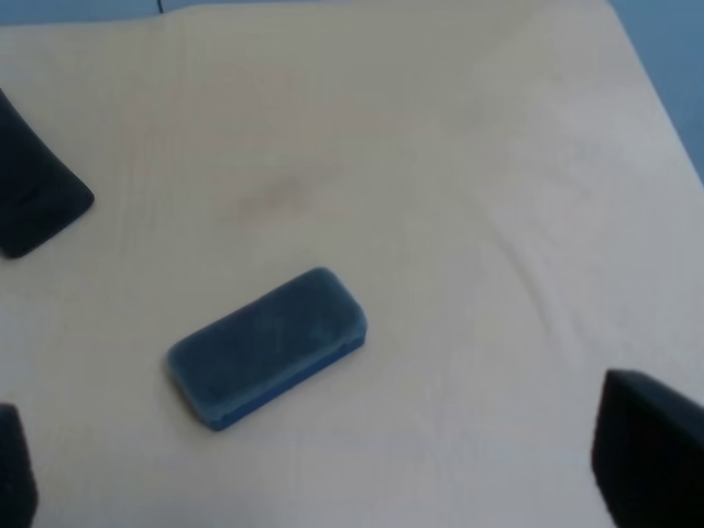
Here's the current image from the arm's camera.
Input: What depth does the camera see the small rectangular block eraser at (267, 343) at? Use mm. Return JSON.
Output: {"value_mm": 385}
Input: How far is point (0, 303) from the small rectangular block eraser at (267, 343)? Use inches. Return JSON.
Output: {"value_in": 6.9}
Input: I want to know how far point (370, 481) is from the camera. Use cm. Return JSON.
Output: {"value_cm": 36.3}
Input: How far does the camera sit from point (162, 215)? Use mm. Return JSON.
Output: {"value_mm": 464}
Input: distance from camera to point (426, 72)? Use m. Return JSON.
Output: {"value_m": 0.557}
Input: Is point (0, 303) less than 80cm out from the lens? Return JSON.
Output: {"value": true}
